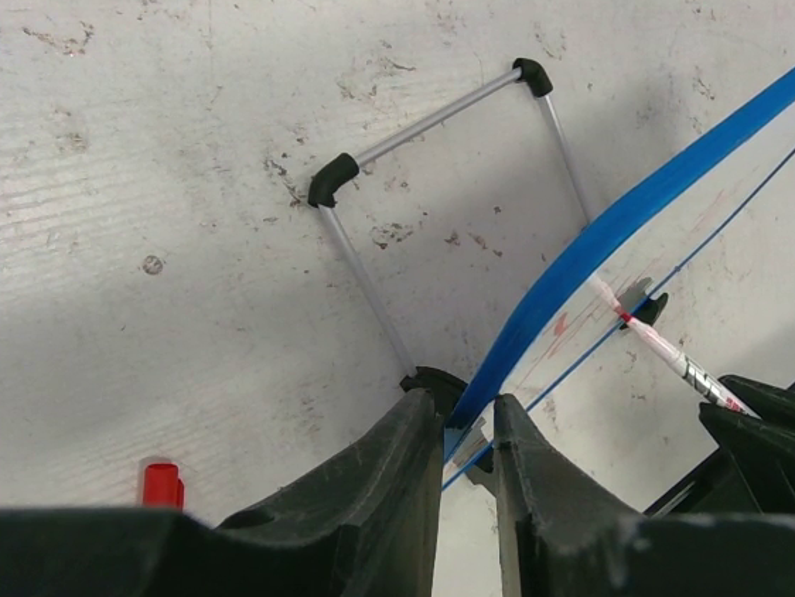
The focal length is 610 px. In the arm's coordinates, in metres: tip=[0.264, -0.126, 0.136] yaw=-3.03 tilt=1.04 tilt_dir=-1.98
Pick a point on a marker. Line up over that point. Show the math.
Marker: at (710, 389)
Where the gripper would land: (269, 365)
Error right in the picture ≈ 0.179 m
Error up in the picture ≈ -0.015 m
Picture right, in the arm's axes = (cos(yaw), sin(yaw)) = (cos(-3.03), sin(-3.03)) = (-0.994, -0.111)
Picture up, in the arm's axes = (-sin(yaw), cos(yaw)) = (0.111, -0.994)
Move = error right × picture right + error up × picture up = 0.179 × (-0.994, -0.111) + (-0.015) × (0.111, -0.994) = (-0.180, -0.005) m
Target = tip + move = (0.264, -0.126) + (-0.180, -0.005) = (0.084, -0.131) m
Distance to move = √((-0.180)² + (-0.005)²) = 0.180 m
Already lined up (within 0.02 m)? 0.180 ≥ 0.02, so no
